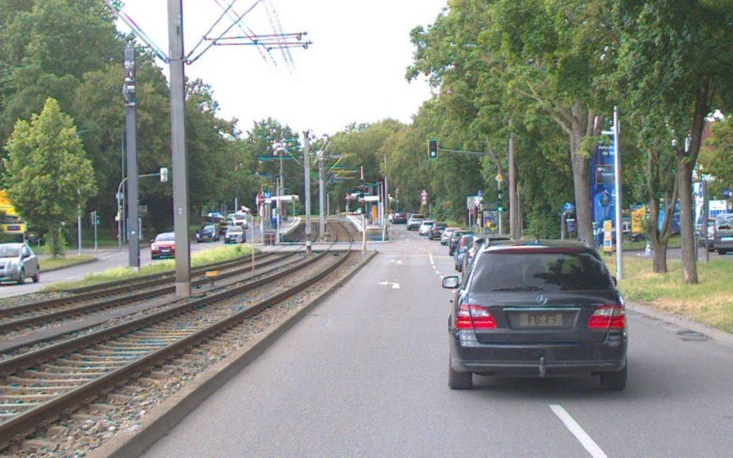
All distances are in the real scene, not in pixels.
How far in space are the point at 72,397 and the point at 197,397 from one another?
62.8 inches

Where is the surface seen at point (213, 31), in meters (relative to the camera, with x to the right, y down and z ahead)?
(-3.63, -4.49, 30.71)

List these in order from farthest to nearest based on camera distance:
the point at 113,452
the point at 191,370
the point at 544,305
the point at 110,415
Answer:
the point at 191,370 > the point at 544,305 > the point at 110,415 > the point at 113,452

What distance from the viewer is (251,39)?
3059 centimetres

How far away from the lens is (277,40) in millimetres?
30404

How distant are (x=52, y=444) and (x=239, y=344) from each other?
794 centimetres

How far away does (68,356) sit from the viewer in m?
16.2

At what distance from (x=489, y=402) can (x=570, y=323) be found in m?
1.09

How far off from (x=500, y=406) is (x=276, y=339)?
7.15m

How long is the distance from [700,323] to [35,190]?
64.3m

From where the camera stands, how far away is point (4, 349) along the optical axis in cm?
1682

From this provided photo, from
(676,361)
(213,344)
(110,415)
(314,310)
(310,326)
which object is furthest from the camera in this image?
(314,310)

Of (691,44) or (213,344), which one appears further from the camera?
(691,44)

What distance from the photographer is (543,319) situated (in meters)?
11.6

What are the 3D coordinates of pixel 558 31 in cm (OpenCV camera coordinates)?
(410, -402, 2700)

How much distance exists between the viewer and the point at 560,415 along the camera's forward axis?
11.0 metres

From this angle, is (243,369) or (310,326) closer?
(243,369)

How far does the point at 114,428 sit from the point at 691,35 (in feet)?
50.3

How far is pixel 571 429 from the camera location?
10216 mm

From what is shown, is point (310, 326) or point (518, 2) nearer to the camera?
point (310, 326)

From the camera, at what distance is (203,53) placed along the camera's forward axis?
103ft

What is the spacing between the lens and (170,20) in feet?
102

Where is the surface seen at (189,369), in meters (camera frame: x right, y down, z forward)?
(-1.94, 1.47, 14.15)
